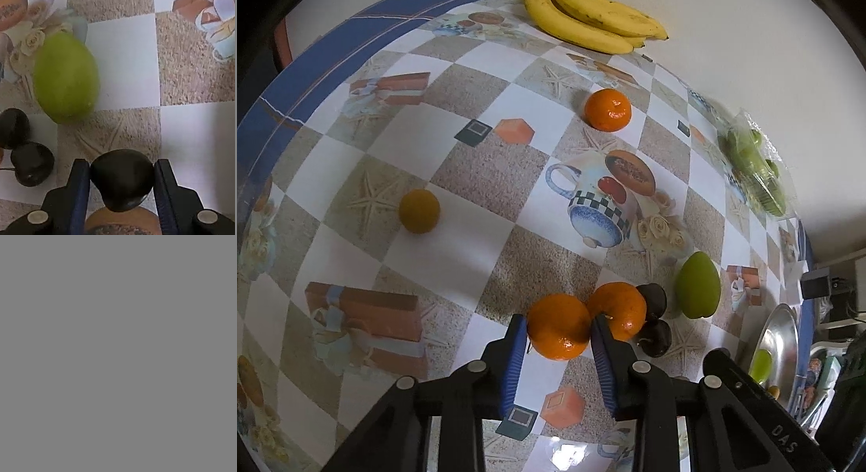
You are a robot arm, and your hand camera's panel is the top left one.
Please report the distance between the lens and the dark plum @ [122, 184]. about 11.5 cm
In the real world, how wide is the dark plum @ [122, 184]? about 2.8 cm
